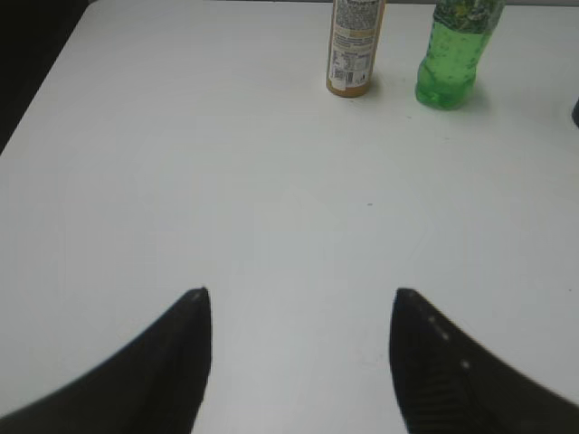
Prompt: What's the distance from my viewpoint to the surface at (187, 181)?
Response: It's 44.0cm away.

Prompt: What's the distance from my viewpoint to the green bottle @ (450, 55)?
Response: It's 45.2cm away.

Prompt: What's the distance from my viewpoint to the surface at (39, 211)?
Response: It's 41.7cm away.

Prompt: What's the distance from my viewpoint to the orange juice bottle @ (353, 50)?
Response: It's 46.7cm away.

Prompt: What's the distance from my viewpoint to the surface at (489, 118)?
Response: It's 49.5cm away.

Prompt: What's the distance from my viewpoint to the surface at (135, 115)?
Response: It's 49.8cm away.

